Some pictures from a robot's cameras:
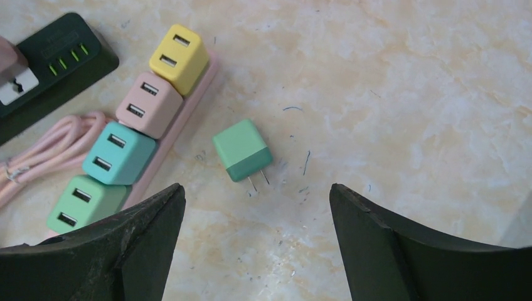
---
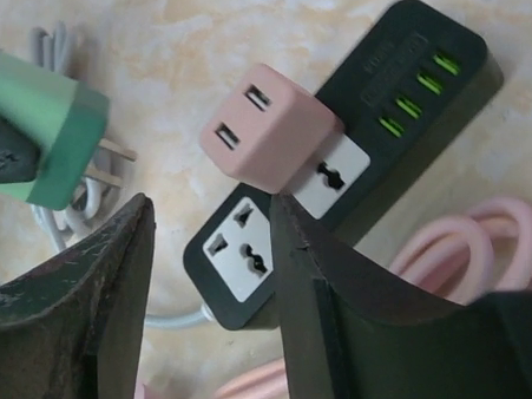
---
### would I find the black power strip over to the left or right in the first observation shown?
left

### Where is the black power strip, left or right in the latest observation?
right

